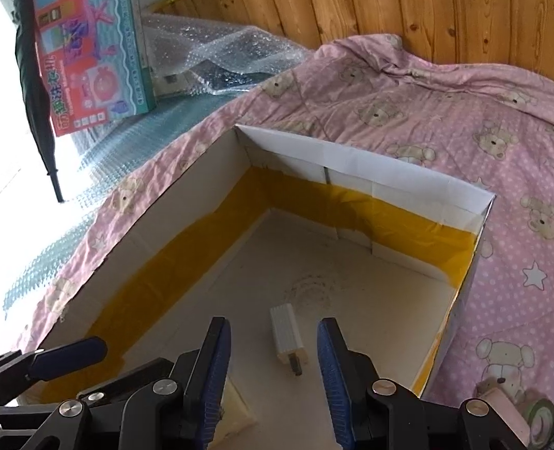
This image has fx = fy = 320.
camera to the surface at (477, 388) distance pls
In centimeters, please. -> 19.3 cm
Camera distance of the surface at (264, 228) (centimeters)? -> 34.8 cm
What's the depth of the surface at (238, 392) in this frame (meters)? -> 0.234 m
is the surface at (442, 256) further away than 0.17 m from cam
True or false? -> True
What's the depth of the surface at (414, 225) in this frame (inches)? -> 9.1 in
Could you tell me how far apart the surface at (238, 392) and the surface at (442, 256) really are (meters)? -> 0.202 m
